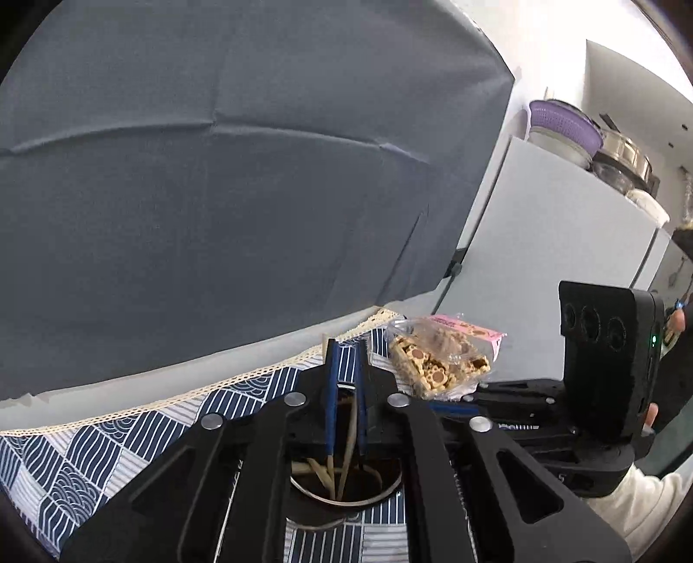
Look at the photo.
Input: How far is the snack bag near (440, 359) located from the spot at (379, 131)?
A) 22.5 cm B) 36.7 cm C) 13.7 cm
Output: B) 36.7 cm
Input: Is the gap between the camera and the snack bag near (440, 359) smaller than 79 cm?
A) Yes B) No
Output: A) Yes
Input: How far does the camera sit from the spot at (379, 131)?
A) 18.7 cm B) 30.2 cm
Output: B) 30.2 cm
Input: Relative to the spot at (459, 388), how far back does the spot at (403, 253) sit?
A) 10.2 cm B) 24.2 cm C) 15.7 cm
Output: A) 10.2 cm
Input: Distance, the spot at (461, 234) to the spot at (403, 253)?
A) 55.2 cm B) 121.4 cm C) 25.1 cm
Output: C) 25.1 cm
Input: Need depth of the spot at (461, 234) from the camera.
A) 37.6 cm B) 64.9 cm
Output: B) 64.9 cm
